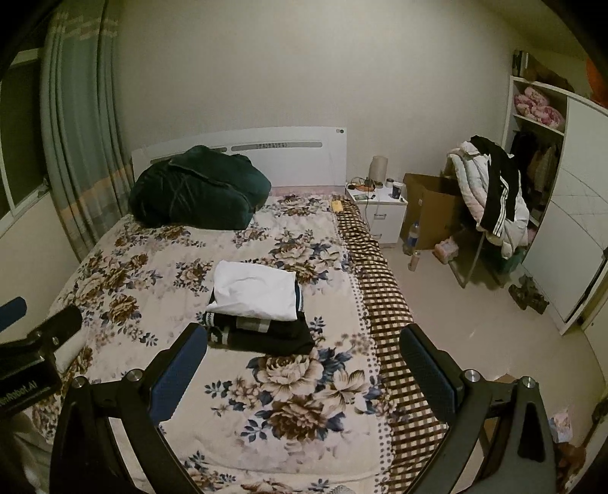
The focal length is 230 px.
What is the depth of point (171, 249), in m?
0.980
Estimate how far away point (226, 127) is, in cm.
130.6
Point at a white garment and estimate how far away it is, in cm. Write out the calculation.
Position in the image: (246, 288)
Endpoints: (214, 285), (295, 296)
Span in pixels = √((295 - 214)² + (296 - 285)²) = 82 px
True span ≈ 22.9 cm
Depth = focal length × true span / span in pixels = 230 × 22.9 / 82 = 64.2 cm
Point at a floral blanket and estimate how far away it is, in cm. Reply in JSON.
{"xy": [256, 422], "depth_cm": 46.0}
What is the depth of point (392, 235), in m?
1.696
